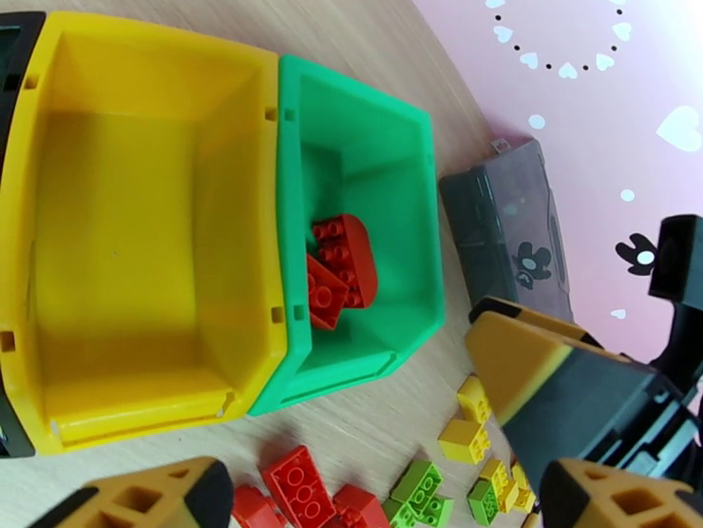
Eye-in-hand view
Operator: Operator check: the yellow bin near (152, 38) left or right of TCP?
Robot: Going by the photo, left.
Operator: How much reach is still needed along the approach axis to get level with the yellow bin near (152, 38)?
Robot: Estimated 9.2 centimeters.
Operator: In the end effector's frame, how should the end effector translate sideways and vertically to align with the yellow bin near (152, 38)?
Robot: It's 9.6 centimeters left and 12.1 centimeters up in the gripper's frame.
